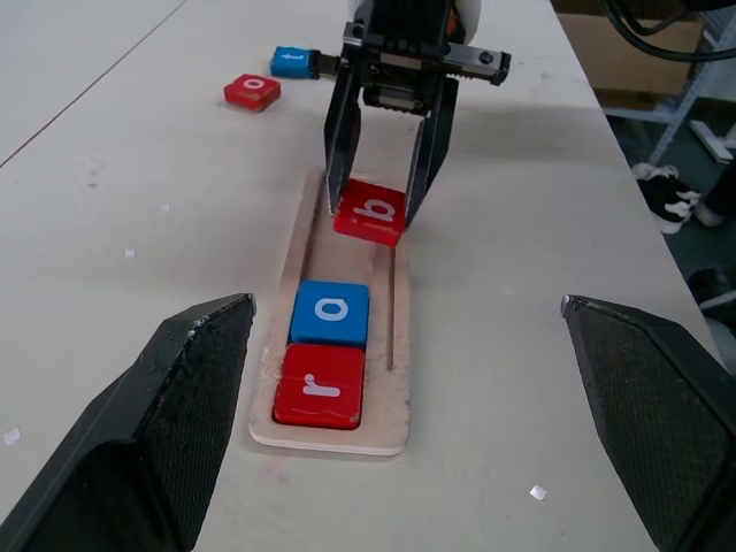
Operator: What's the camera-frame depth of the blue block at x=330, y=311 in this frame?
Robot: 19.4 cm from the camera.
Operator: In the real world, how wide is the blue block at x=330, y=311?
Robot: 3.1 cm, roughly.
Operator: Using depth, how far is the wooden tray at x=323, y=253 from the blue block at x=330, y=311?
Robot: Close to 4.0 cm.
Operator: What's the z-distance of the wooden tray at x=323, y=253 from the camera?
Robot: Its depth is about 22.3 cm.
